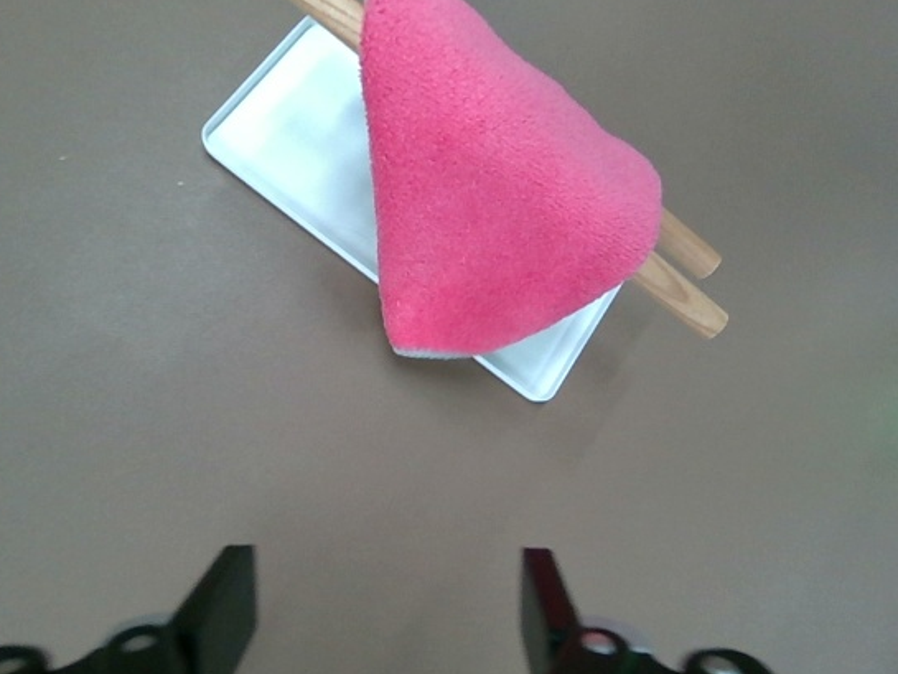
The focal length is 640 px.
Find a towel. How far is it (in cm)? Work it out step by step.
Location: (516, 210)
Edge pixels: (371, 147), (601, 128)
Apparent size = sqrt((601 - 371)^2 + (147 - 128)^2) = 231 px
True size ≈ 8.8 cm
Depth = focal length * true size / apparent size = 640 * 8.8 / 231 = 24.4 cm
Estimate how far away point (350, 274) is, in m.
0.342
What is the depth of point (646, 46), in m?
0.419
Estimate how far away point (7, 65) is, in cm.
31.1
